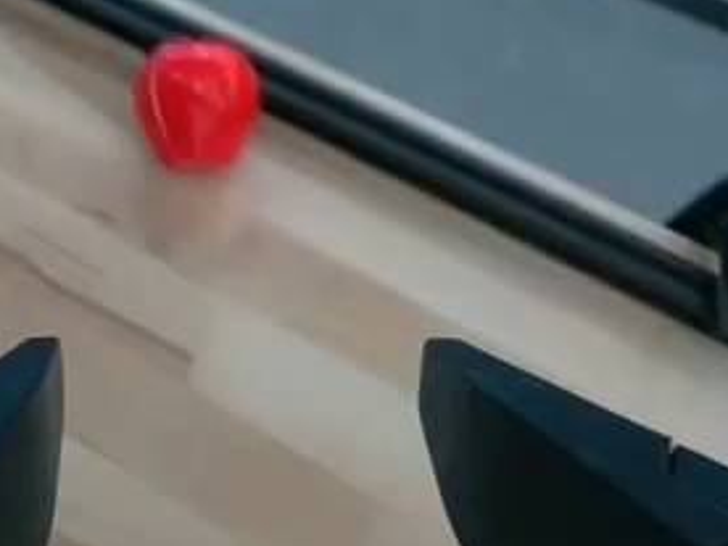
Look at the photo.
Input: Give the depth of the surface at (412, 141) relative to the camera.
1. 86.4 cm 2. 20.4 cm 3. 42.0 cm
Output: 3. 42.0 cm
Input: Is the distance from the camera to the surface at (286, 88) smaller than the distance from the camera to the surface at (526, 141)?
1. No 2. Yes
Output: 2. Yes
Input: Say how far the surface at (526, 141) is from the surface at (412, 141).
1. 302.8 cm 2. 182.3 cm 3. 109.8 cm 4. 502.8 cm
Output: 3. 109.8 cm
